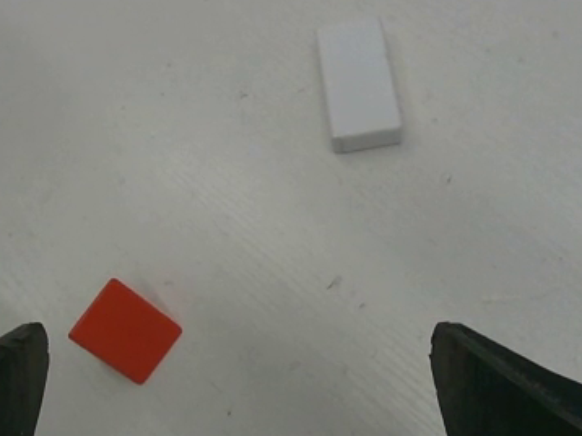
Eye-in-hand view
Prompt: Would turning the camera right swing it away from or toward the small red block near (122, 329)?
Response: away from

Prompt: Is the small red block near (122, 329) closer to the image's right edge than to its left edge?
Response: no

Prompt: Picture a shutter sliding down over the image from the top. Which gets covered first: the white block near (353, 52) or the small red block near (122, 329)?
Response: the white block

